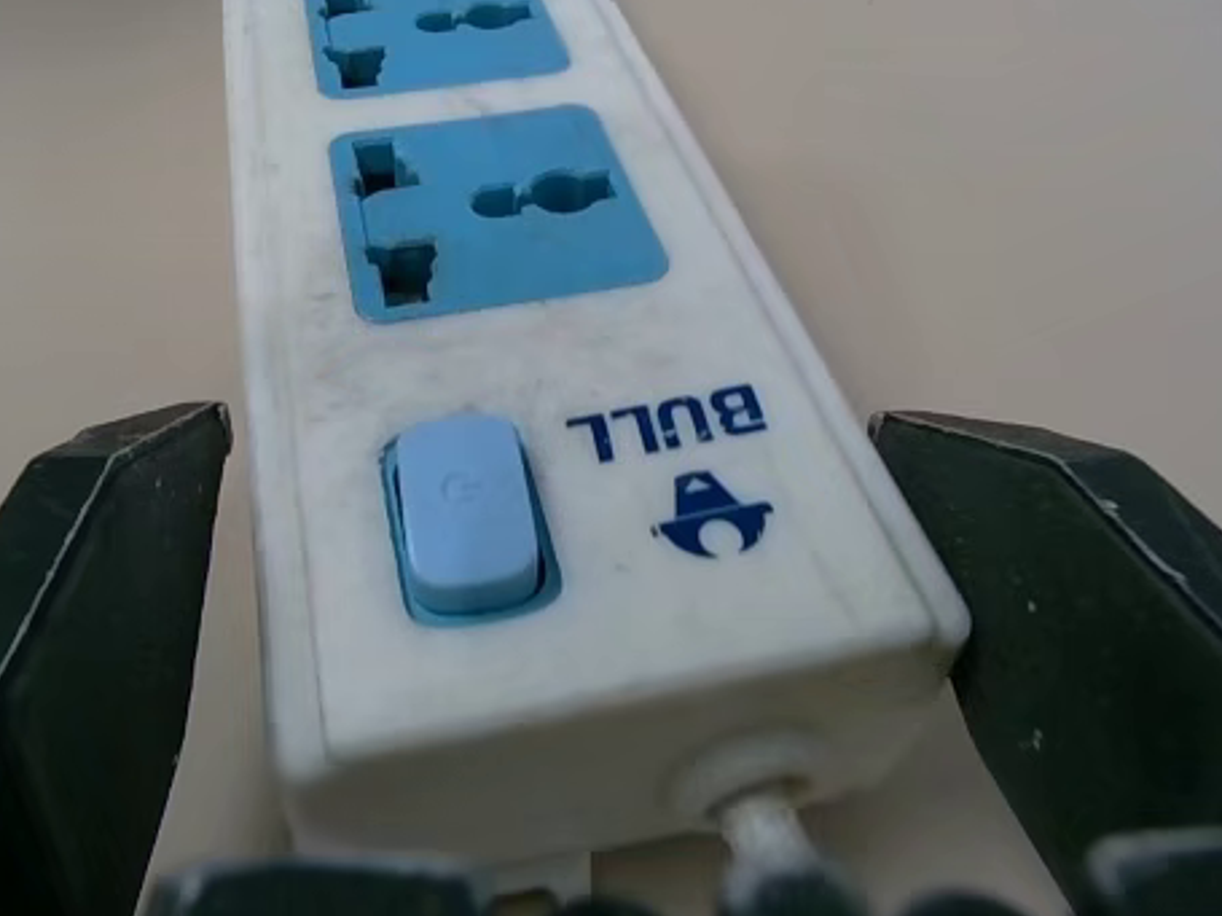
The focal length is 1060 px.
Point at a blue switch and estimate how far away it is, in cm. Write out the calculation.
Position in the image: (460, 490)
Edge pixels: (446, 416), (486, 619)
Apparent span = √((486 - 446)² + (619 - 416)²) = 207 px
Physical span ≈ 1.7 cm
Depth = focal length × physical span / apparent span = 1060 × 1.7 / 207 = 8.7 cm
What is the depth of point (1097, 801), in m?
0.070
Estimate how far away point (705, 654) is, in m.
0.077
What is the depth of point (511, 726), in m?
0.074
